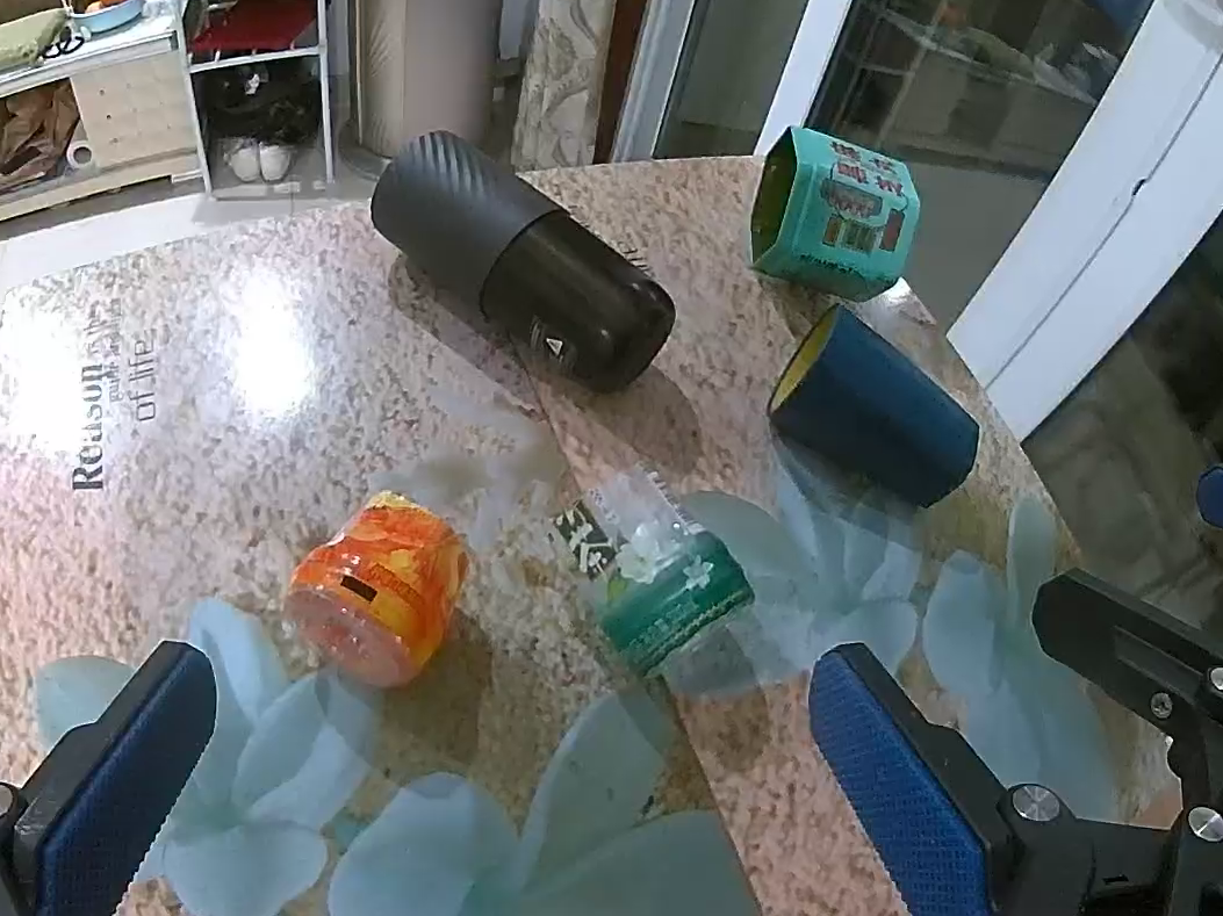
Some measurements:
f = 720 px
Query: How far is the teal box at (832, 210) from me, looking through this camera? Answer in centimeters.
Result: 40 cm
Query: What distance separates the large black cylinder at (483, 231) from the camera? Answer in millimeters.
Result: 364 mm
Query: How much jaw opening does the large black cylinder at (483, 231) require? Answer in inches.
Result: 3 in
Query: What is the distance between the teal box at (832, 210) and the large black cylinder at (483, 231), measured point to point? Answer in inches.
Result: 9 in
